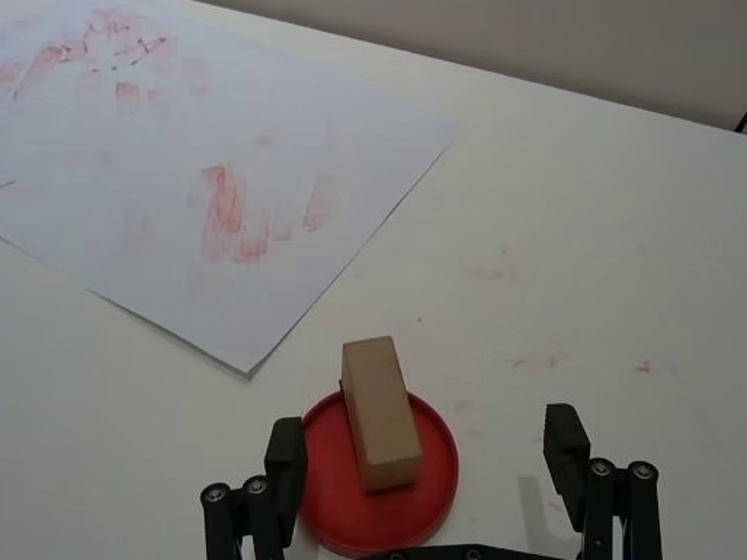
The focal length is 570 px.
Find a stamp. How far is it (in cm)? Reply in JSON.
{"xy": [381, 412], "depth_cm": 19.4}
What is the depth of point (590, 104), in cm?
37.0
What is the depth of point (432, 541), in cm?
21.0
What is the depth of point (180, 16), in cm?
38.2
